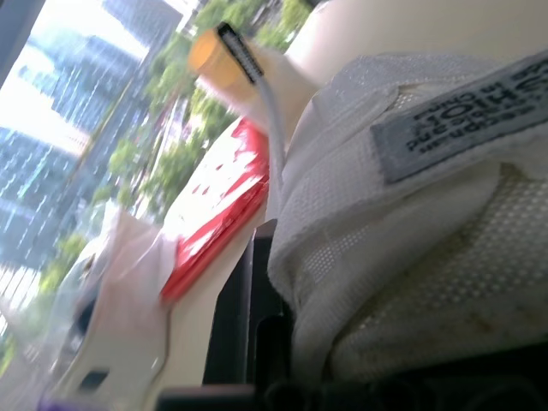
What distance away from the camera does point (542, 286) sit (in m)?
0.054

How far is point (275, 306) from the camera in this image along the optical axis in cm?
6.2

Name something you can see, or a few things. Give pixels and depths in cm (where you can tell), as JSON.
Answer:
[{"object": "sandal", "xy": [385, 318]}, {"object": "grey sewn tag", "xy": [455, 120], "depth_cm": 5.4}]

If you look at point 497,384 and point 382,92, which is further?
point 382,92

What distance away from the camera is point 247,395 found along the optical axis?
0.054 meters

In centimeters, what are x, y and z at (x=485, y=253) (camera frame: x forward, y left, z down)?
(5.7, -3.6, 0.8)

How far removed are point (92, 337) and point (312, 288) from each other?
0.339m

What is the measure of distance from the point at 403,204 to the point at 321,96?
4.9 centimetres

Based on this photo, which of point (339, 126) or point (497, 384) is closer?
point (497, 384)

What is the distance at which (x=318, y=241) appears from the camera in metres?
0.056

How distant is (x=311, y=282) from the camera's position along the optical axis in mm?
57

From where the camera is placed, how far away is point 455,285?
0.188ft

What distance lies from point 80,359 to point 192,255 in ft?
0.496

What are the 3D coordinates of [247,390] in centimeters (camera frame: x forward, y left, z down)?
(5.5, 0.5, 3.0)

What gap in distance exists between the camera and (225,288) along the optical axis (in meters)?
0.072

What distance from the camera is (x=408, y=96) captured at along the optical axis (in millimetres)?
65
